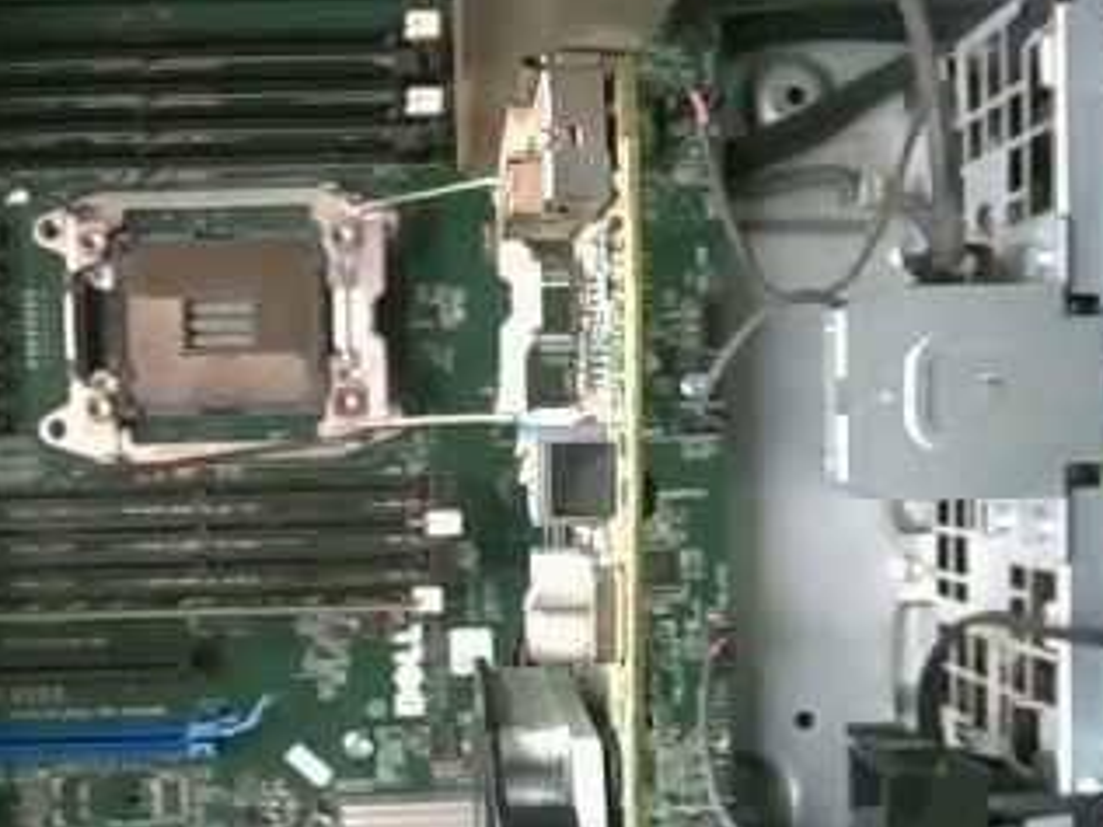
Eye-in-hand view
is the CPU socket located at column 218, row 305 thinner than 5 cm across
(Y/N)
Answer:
N
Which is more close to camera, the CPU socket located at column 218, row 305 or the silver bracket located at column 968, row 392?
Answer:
The nearer one is the silver bracket.
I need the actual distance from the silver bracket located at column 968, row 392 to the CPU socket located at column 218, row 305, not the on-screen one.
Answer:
Just about 20.2 cm.
